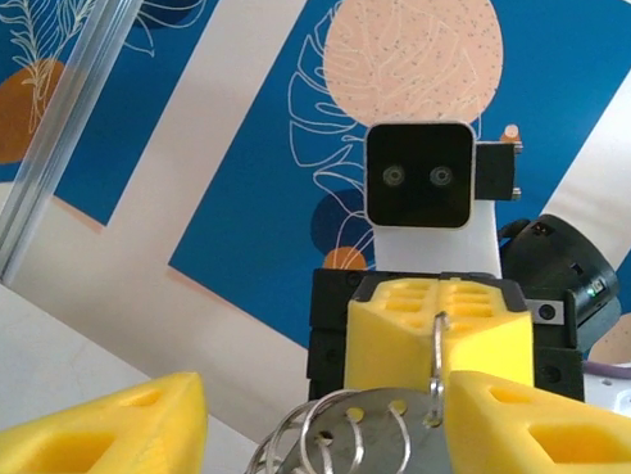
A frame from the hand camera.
As seen in the photo, which lies farther from the camera: the point at column 378, row 442 or the point at column 12, row 317?
1. the point at column 12, row 317
2. the point at column 378, row 442
1
What's the depth to the point at column 475, row 57?
1. 1245 mm
2. 653 mm
2
Tell me the distance between the camera and the point at column 172, row 118.
1. 3818 mm
2. 720 mm
3. 1255 mm
4. 2189 mm
2
is the point at column 259, row 330 further away than 400 mm from cam
1. No
2. Yes
2
Please verify whether the lens is less than 1000 mm from the point at column 209, row 23.
1. Yes
2. No
1
Is the point at column 525, row 123 less than 900 mm out from the lens?
1. Yes
2. No
1
